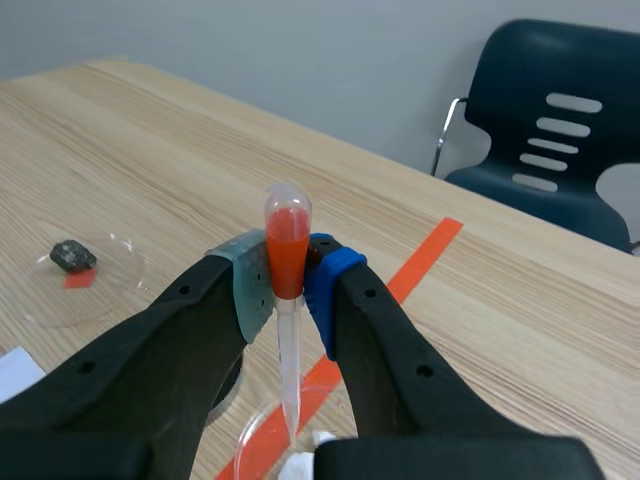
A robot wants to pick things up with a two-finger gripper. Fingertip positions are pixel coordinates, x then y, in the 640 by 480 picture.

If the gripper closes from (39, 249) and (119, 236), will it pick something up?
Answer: No

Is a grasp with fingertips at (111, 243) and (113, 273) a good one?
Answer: No

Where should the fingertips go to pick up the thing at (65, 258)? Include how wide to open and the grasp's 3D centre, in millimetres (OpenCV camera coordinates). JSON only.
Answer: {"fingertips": [[32, 271], [117, 257]], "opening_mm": 62, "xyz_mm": [-199, 21, 308]}

